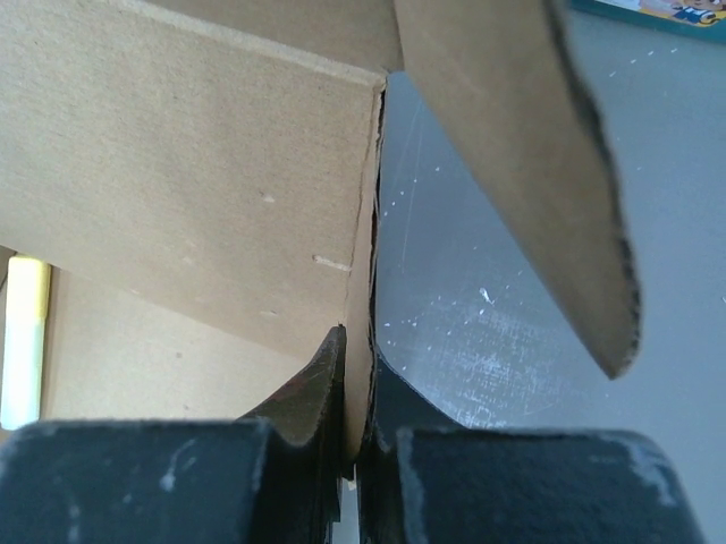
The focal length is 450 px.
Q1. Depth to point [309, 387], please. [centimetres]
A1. It's roughly 9.4 centimeters from the lens.

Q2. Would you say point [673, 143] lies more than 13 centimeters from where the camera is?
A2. yep

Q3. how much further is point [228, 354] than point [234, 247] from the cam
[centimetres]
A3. 14.4 centimeters behind.

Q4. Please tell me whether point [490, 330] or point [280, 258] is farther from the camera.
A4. Point [490, 330].

